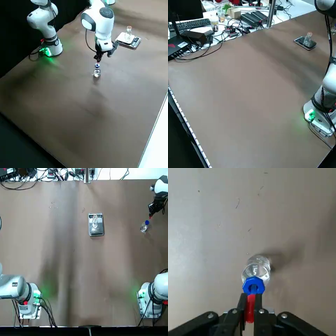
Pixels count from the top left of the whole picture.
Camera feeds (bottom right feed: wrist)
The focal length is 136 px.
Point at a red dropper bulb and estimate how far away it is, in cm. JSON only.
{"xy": [249, 311], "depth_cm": 13.4}
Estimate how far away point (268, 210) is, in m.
0.285
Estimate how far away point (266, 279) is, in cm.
24.0
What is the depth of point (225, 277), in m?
0.331
